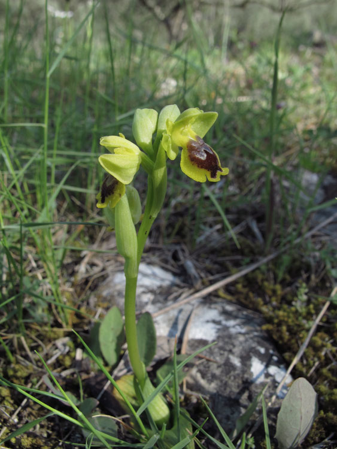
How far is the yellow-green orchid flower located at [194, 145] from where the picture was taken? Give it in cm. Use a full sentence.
Relative to the camera, the yellow-green orchid flower located at [194, 145] sits at a depth of 17.5 cm.
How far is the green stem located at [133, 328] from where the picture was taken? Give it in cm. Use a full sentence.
Relative to the camera, the green stem located at [133, 328] sits at a depth of 19.4 cm.
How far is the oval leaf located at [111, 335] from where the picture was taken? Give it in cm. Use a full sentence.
Relative to the camera, the oval leaf located at [111, 335] sits at a depth of 22.7 cm.
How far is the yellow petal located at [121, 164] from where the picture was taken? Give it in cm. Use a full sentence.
Relative to the camera, the yellow petal located at [121, 164] sits at a depth of 17.0 cm.
